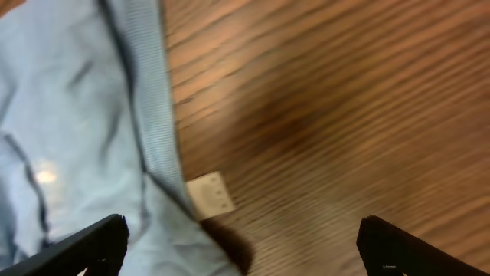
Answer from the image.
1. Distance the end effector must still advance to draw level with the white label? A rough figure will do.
5 cm in the pointing direction.
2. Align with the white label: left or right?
My answer: left.
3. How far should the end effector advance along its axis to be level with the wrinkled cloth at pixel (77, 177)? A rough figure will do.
That'd be 4 cm.
